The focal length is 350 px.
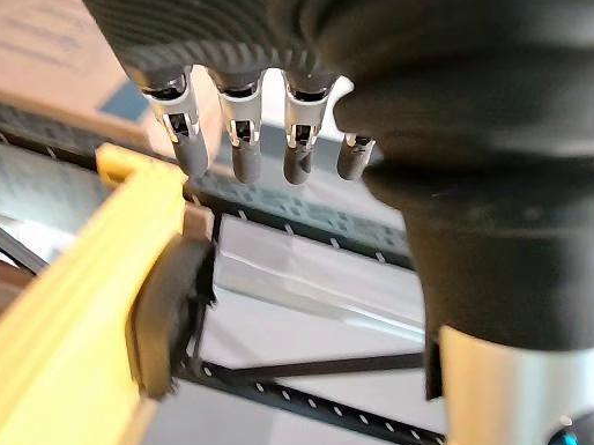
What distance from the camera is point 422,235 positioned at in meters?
0.062

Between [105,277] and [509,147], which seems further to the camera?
[105,277]

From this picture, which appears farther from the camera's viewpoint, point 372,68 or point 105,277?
point 105,277

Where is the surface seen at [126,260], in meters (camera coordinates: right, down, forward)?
(-0.147, 0.033, 0.292)

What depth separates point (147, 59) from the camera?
89 mm

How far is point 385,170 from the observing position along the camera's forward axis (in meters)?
0.067

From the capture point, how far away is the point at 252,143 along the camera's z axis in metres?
0.175

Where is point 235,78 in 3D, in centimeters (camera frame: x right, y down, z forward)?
(-2.2, -5.0, 12.2)

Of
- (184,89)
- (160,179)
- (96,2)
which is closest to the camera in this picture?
(96,2)

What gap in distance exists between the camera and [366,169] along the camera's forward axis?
7.2cm

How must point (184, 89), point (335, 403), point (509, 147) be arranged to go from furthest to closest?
point (335, 403) > point (184, 89) > point (509, 147)

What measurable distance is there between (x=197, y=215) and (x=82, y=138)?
160 mm

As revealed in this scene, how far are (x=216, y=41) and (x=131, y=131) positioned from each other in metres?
0.430

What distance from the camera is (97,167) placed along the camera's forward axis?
396mm

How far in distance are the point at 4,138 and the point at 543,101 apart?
522mm

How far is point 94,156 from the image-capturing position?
395 millimetres

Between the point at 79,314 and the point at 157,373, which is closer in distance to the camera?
the point at 79,314

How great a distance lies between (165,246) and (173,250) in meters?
0.010

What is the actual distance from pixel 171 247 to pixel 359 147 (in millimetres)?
280

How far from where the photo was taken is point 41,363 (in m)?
0.213

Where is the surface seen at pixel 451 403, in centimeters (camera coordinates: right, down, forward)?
(2.9, 3.5, 6.7)

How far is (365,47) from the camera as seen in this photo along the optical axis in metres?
0.059

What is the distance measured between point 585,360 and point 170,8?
0.318 feet
